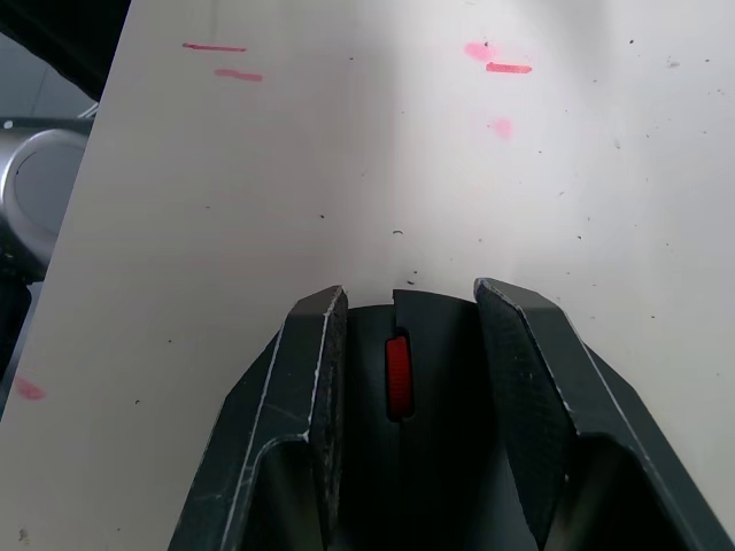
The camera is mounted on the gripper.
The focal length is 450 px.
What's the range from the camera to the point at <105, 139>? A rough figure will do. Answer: 13cm.
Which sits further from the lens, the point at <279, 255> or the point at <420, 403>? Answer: The point at <279, 255>.
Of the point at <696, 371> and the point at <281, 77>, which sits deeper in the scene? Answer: The point at <281, 77>.
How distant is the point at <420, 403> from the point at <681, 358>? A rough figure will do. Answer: 7cm.
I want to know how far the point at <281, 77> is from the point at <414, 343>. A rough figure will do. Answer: 9cm.
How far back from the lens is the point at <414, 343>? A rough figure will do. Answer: 9cm.
